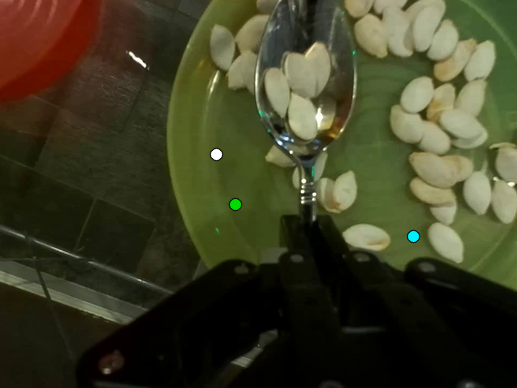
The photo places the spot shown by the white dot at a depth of 18.2 centimeters.
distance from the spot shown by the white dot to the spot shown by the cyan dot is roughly 10.1 centimeters
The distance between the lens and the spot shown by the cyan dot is 19.2 centimeters.
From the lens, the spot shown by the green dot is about 18.5 centimeters away.
